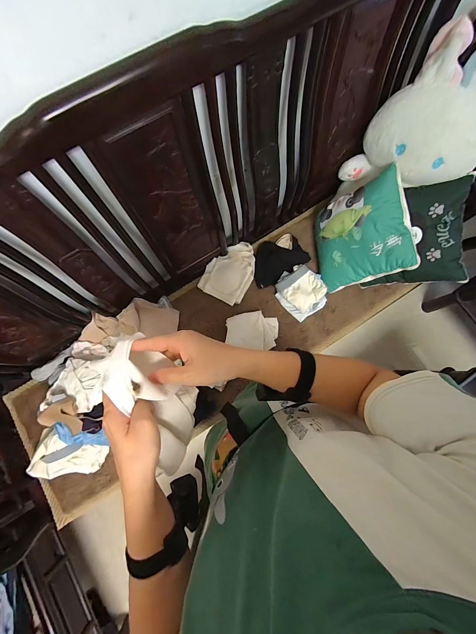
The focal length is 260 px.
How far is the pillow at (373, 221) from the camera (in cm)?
92.4
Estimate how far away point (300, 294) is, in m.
0.971
